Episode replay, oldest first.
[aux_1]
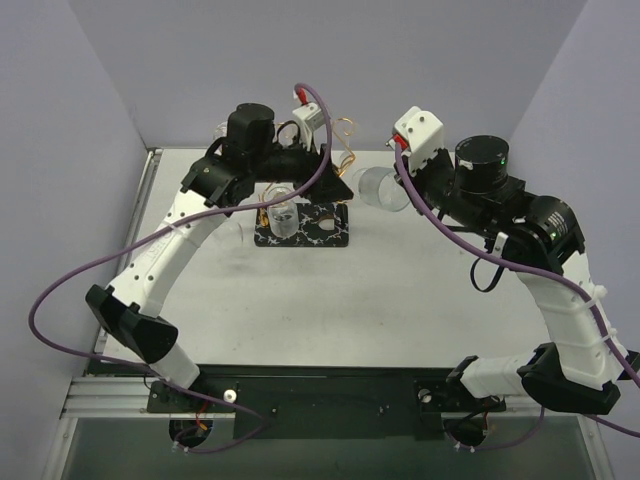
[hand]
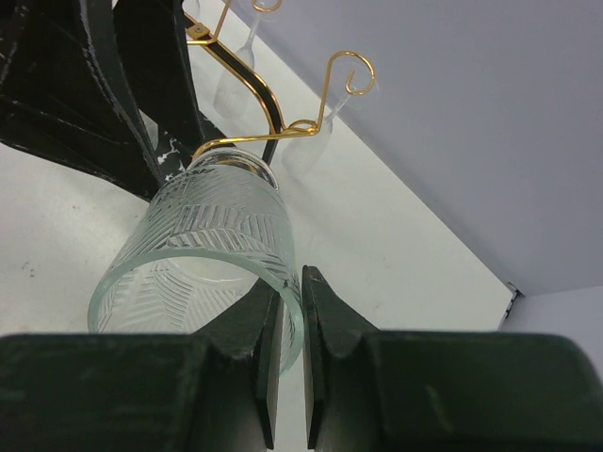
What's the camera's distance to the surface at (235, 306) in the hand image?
9.7 centimeters
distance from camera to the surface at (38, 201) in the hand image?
52.0 centimeters
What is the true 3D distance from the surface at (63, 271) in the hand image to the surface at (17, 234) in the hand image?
8.0 centimeters
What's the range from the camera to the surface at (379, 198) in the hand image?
73.2 centimeters
